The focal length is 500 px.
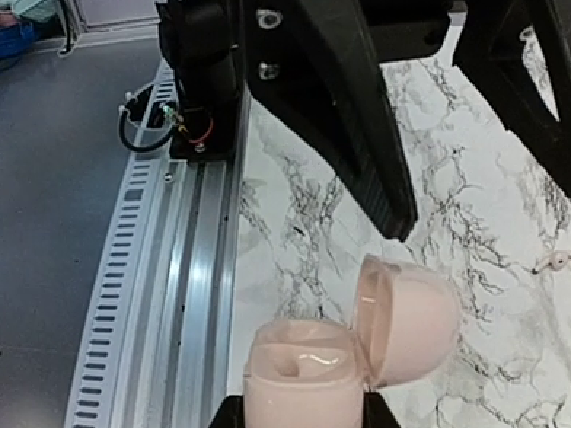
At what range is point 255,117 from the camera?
54.7 centimetres

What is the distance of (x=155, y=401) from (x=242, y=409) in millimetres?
303

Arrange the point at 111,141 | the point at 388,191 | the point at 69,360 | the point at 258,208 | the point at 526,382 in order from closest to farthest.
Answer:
the point at 388,191, the point at 526,382, the point at 69,360, the point at 258,208, the point at 111,141

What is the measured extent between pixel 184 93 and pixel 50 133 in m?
0.19

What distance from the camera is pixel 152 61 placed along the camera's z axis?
25.24 inches

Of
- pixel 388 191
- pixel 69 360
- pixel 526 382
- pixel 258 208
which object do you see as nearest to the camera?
pixel 388 191

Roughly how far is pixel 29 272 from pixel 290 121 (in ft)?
1.29

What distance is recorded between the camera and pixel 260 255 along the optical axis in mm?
433

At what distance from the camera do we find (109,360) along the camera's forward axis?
38.0 cm

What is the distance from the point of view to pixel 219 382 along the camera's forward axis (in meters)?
0.36

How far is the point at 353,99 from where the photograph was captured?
0.336ft

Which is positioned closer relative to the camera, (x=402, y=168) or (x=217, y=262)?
(x=402, y=168)

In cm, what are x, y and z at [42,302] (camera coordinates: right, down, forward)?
(-22.0, 8.4, 41.8)

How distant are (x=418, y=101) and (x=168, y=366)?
385mm

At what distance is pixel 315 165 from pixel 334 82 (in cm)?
38.8

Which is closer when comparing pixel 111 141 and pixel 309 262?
pixel 309 262

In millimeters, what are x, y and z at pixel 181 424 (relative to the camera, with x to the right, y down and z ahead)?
(-76, 156, 344)

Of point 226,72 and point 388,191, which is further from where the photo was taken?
point 226,72

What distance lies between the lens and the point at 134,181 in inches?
19.78

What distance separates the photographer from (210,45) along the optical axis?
1.520ft

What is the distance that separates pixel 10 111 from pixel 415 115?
52.4 cm

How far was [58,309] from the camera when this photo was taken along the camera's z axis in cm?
41.3

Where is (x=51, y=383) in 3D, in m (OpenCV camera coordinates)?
(-0.191, 0.142, 0.368)
